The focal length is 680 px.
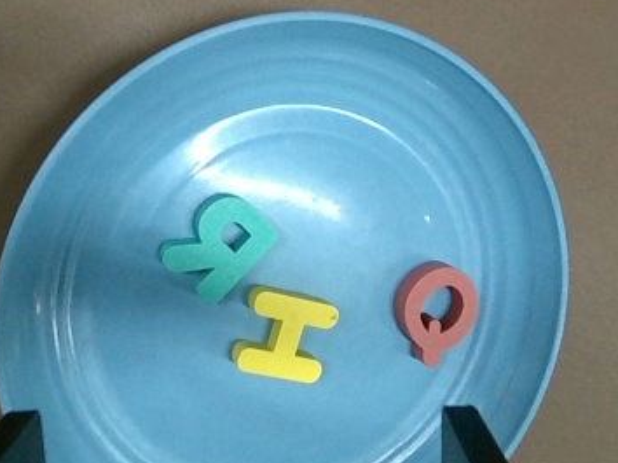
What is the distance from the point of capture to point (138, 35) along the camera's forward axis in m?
0.21

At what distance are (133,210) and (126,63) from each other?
0.05 m

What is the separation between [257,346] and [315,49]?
10.2cm

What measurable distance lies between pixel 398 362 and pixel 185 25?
14.5cm

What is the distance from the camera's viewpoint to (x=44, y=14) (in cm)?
20.1

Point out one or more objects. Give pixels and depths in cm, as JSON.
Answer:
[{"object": "blue plate", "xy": [130, 449], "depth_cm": 23.0}]

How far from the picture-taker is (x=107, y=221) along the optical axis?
212 millimetres

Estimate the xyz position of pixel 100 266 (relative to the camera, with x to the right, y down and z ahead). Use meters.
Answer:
(-0.067, 0.011, 0.215)

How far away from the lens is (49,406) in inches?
8.30

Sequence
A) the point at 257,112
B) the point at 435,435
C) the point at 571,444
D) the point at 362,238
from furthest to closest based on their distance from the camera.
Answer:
the point at 571,444
the point at 435,435
the point at 362,238
the point at 257,112

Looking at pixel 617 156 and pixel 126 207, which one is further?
pixel 617 156

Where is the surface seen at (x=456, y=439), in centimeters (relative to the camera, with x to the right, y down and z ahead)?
(2.9, 4.1, 13.9)

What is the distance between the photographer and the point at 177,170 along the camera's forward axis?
0.22 m

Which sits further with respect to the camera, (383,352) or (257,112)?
(383,352)

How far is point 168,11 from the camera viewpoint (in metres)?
0.21

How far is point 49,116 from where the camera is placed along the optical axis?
0.681 ft

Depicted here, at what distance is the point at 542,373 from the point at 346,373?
7.3cm

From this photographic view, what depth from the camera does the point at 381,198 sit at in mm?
246
